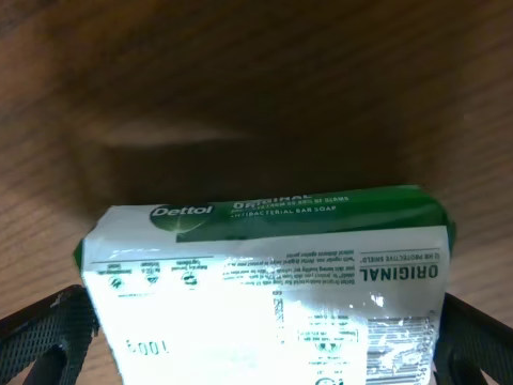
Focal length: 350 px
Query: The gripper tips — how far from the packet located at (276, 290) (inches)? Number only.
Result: 0.7
